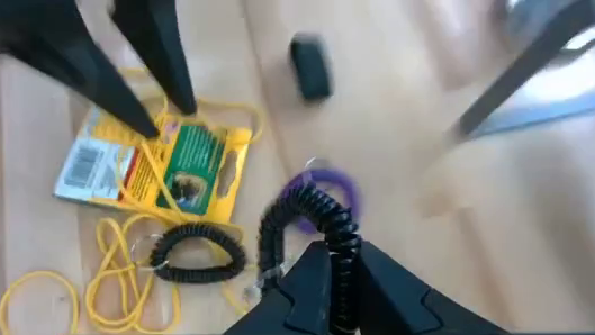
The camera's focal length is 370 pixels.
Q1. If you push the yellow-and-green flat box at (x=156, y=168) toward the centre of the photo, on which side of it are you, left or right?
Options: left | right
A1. left

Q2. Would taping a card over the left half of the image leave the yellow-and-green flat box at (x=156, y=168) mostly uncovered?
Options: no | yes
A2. no

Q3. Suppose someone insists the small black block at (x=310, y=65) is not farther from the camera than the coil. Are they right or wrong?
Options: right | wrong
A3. wrong

